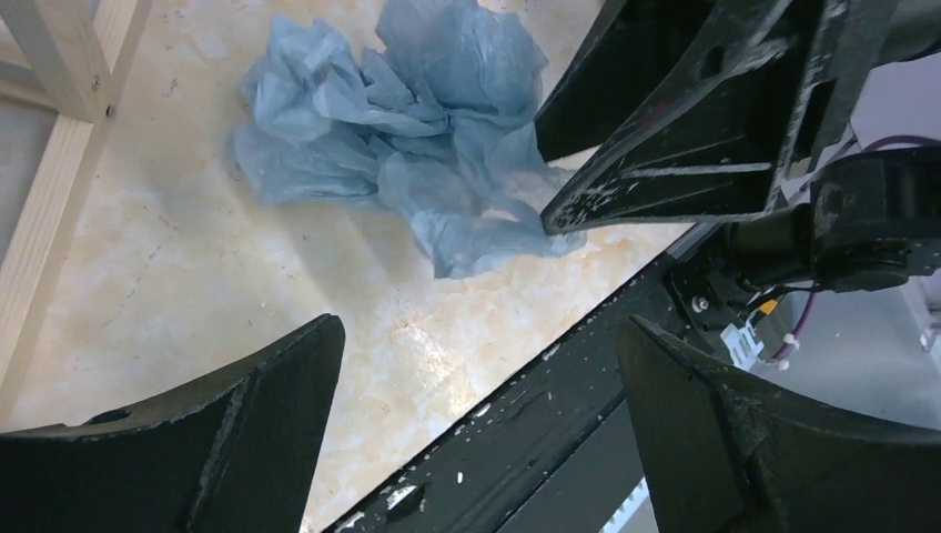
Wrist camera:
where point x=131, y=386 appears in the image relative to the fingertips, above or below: Below
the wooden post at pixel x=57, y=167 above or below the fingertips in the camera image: Above
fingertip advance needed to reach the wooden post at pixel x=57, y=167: 7 centimeters
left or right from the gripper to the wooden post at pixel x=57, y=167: Left
